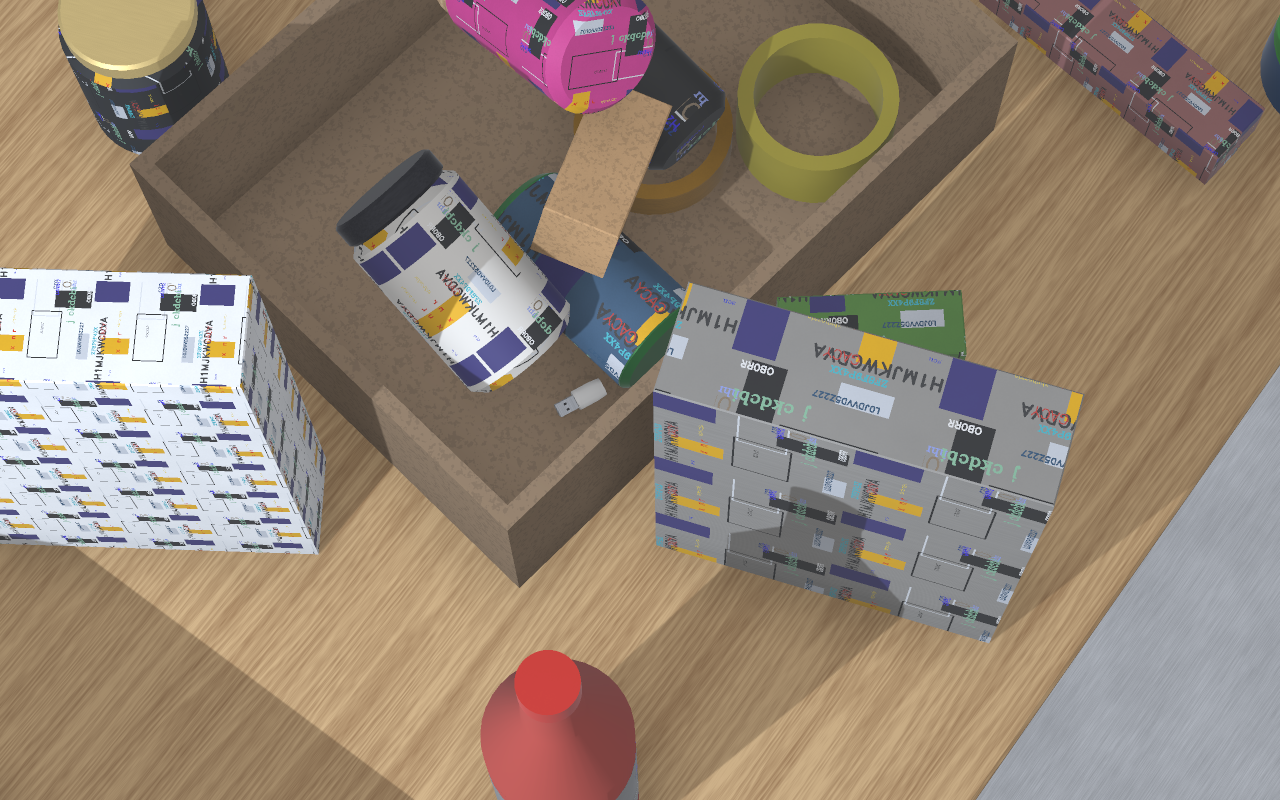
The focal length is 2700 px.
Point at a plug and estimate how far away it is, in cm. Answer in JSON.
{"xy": [581, 397], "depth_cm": 155.9}
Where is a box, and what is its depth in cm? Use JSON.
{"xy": [600, 182], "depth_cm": 147.8}
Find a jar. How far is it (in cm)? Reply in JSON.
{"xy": [454, 272], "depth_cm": 146.7}
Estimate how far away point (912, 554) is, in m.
1.407
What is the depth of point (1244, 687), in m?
2.183
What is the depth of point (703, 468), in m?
1.378
